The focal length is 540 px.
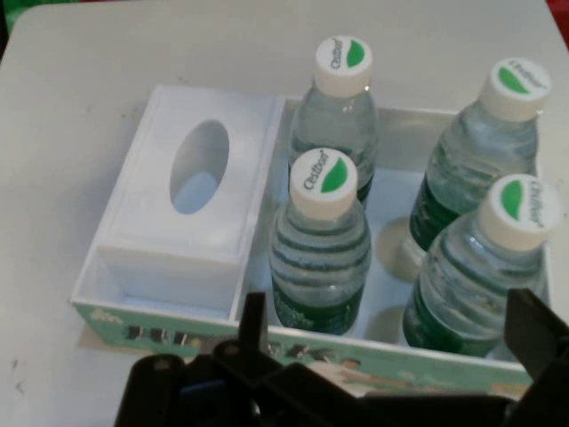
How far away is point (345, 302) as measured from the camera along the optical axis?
31.6cm

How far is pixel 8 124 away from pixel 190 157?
211 mm

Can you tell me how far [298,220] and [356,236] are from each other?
0.034 metres

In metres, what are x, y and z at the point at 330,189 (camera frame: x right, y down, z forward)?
(0.021, -0.011, 0.245)

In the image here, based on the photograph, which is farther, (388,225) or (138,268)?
(388,225)

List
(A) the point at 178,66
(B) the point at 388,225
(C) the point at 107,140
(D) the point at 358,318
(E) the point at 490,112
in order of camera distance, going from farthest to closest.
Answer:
(A) the point at 178,66
(C) the point at 107,140
(B) the point at 388,225
(D) the point at 358,318
(E) the point at 490,112

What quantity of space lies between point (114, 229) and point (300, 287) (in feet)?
0.475

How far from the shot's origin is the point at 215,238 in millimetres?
358

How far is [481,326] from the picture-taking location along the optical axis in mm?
292

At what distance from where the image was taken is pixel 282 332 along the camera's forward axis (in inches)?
12.64

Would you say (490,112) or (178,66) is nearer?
(490,112)

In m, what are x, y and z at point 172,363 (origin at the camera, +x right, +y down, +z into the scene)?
(-0.025, 0.034, 0.120)

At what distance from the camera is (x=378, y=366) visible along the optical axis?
34.3 cm

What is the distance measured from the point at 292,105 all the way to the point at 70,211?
0.700 feet

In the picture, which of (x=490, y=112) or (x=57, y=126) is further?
(x=57, y=126)

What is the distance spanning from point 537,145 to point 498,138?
32 mm

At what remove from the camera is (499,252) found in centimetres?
25.0

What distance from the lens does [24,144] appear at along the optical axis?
511mm

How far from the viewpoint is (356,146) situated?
12.64 inches

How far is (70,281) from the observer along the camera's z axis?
1.421ft

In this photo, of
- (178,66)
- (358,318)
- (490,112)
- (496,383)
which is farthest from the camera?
(178,66)

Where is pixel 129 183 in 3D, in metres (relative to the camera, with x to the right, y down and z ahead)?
(-0.112, -0.021, 0.387)

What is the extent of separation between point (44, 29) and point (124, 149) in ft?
0.680
